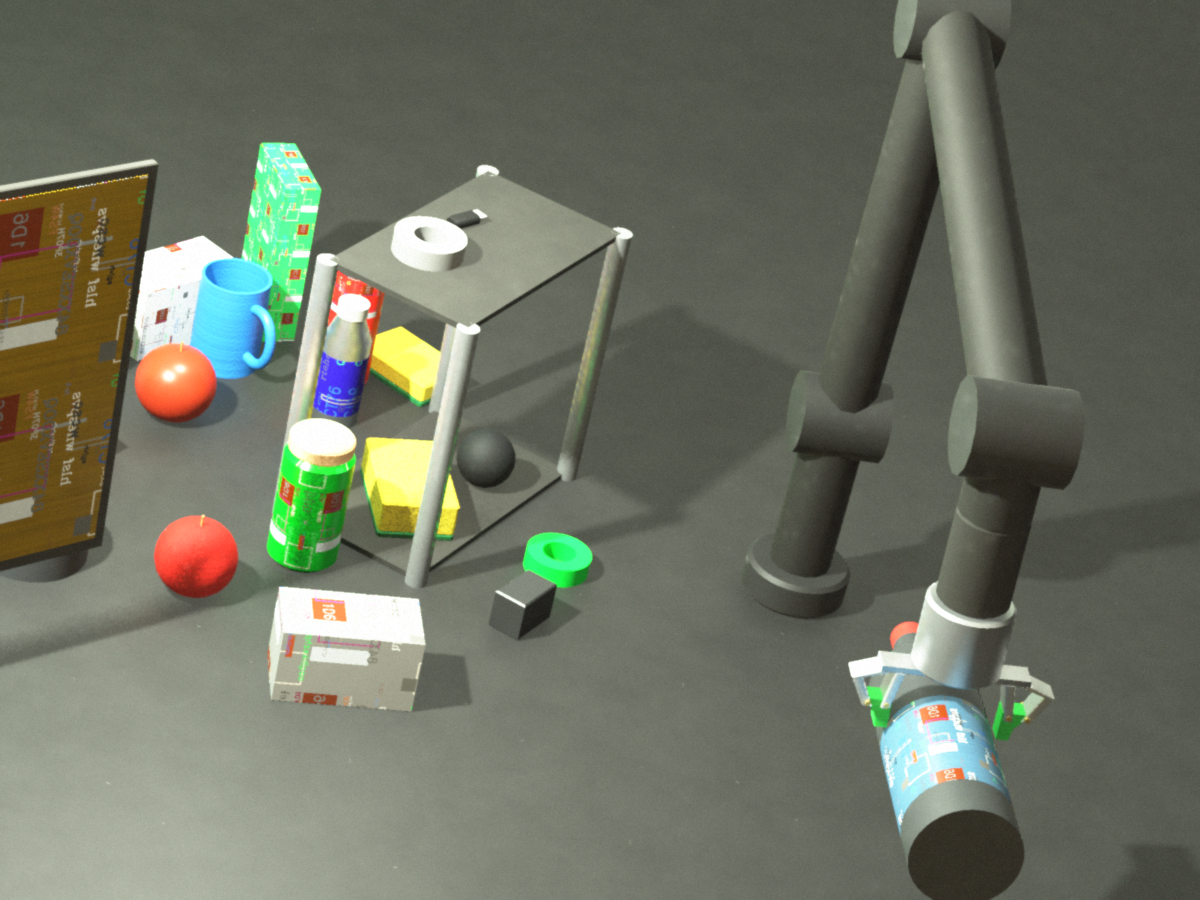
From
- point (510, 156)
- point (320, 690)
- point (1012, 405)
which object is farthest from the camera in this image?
point (510, 156)

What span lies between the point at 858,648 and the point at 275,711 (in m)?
0.58

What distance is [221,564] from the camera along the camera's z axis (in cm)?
306.8

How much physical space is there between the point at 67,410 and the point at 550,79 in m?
1.42

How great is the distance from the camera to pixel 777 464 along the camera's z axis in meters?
3.50

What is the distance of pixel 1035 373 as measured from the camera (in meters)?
2.61

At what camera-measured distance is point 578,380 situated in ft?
10.96

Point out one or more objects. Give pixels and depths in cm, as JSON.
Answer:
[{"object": "block", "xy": [522, 604], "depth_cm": 312.6}, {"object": "bottle", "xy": [344, 363], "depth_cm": 334.8}]

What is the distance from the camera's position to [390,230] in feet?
10.41

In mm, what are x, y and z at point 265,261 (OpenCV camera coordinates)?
(-335, -189, 3477)

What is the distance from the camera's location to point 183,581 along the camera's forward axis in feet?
10.06

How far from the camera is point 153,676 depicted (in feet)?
9.81

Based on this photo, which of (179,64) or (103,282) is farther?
(179,64)

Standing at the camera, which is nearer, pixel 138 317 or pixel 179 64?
pixel 138 317

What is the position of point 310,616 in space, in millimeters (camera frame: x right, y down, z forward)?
(-249, 143, 2983)

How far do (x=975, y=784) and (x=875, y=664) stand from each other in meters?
0.14

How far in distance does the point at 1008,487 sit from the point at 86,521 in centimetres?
81.3

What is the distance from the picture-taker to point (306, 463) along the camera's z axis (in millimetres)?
3108
